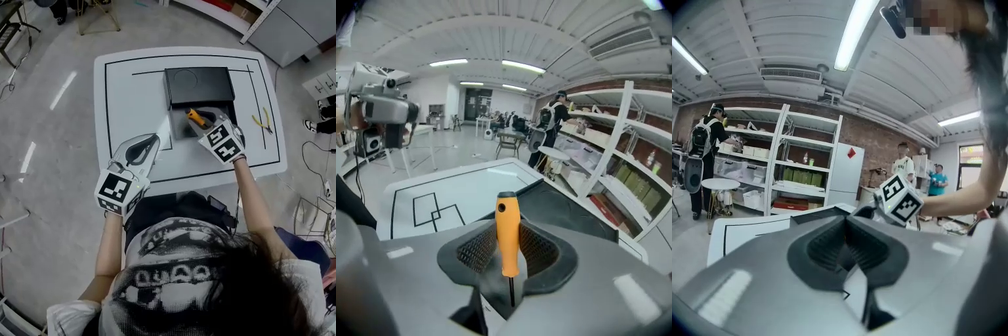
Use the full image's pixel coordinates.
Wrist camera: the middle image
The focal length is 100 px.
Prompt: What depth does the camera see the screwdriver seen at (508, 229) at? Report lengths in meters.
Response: 0.094 meters

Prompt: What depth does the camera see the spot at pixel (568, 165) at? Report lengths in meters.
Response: 1.689 meters

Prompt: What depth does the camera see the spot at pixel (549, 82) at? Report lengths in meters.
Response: 3.218 meters

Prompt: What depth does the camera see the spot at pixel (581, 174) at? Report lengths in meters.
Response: 1.555 meters

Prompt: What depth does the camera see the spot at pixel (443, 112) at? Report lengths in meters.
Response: 4.096 meters

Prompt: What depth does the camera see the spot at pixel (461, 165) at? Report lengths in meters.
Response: 1.960 meters

